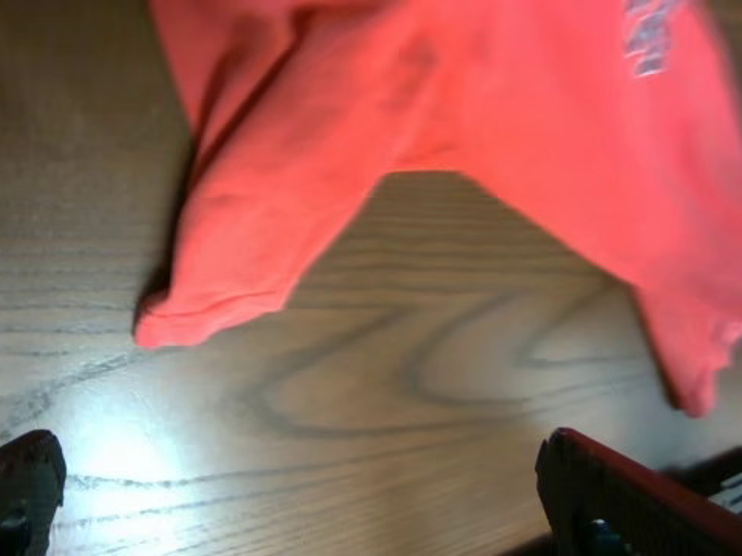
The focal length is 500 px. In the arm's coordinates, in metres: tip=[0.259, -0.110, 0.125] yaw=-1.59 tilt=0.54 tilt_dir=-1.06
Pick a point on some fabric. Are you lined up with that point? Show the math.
Fabric: pixel (563, 99)
Going straight down, the gripper lands at: (155, 303)
Offset right in the image ~ 0.240 m
Offset up in the image ~ 0.101 m
Image right, in the arm's axes = (cos(yaw), sin(yaw)) = (cos(-1.59), sin(-1.59)) = (-0.019, -1.000)
Image up, in the arm's axes = (-sin(yaw), cos(yaw)) = (1.000, -0.019)
Move = offset right * image right + offset up * image up = 0.240 * (-0.019, -1.000) + 0.101 * (1.000, -0.019) = (0.096, -0.242) m
Goal = tip + move = (0.259, -0.110) + (0.096, -0.242) = (0.355, -0.352) m
Distance to move = sqrt(0.096**2 + (-0.242)**2) = 0.260 m
Lined up (within 0.02 m)? 0.260 >= 0.02, so no
